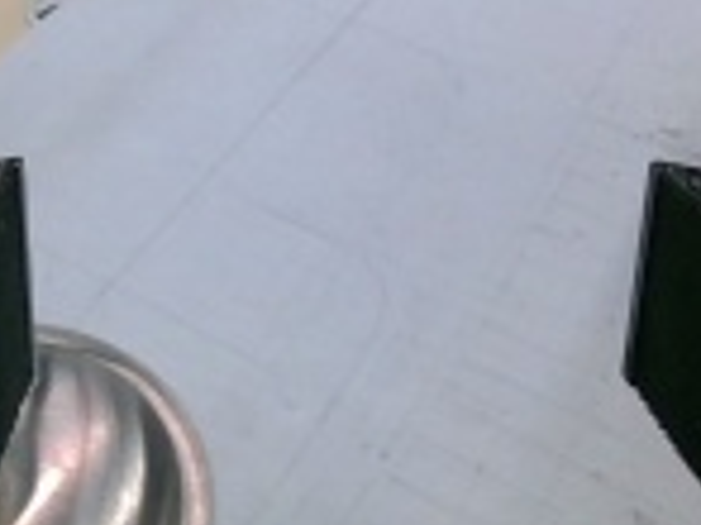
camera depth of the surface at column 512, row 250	44.0 centimeters
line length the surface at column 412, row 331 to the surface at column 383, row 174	8.4 centimeters
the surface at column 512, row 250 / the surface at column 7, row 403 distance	36.1 centimeters
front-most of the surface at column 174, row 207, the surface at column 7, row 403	The surface at column 7, row 403
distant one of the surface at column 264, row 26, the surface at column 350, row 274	The surface at column 264, row 26
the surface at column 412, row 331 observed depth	40.8 centimeters
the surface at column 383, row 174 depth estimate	46.0 centimeters
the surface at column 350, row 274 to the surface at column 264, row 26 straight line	16.1 centimeters
